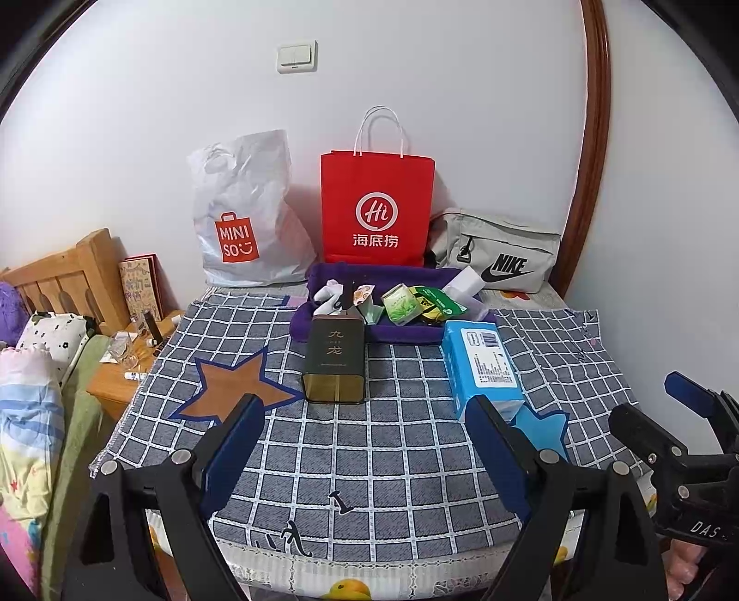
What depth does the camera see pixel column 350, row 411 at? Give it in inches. 14.5
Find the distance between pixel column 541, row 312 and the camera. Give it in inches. 22.8
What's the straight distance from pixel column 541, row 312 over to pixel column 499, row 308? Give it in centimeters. 12.1
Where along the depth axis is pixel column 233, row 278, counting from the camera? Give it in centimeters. 56.3
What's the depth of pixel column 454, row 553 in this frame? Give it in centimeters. 21.4
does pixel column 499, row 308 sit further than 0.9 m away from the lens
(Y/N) N
